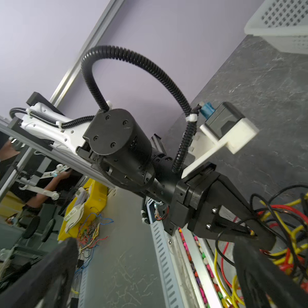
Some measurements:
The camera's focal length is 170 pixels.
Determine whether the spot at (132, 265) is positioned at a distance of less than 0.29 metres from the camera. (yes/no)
No.
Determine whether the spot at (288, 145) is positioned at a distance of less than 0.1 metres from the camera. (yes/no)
No.
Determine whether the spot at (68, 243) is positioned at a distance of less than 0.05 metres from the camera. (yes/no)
No.
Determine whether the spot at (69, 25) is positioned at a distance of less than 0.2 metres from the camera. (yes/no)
No.
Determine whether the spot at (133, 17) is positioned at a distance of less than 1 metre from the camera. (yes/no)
Yes.
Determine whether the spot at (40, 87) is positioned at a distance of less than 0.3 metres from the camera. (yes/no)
No.
